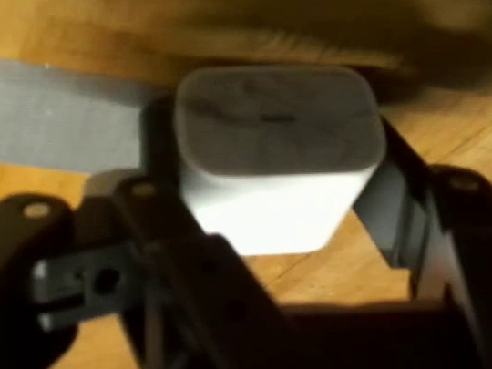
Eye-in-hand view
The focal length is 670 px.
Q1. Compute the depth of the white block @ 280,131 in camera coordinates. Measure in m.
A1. Estimated at 0.141 m.

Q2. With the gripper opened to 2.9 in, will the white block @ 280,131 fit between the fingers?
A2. Yes

